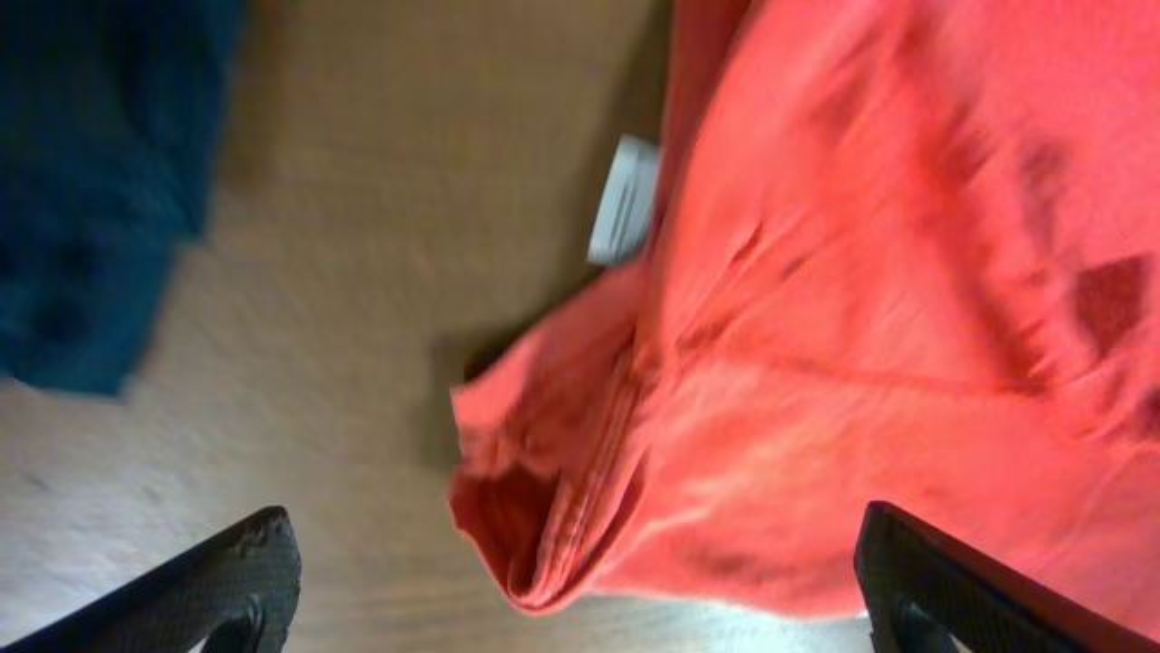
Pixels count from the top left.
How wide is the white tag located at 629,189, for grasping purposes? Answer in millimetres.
16 millimetres.
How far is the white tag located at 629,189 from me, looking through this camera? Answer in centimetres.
17.7 centimetres.
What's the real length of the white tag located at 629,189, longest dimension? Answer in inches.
1.5 inches.
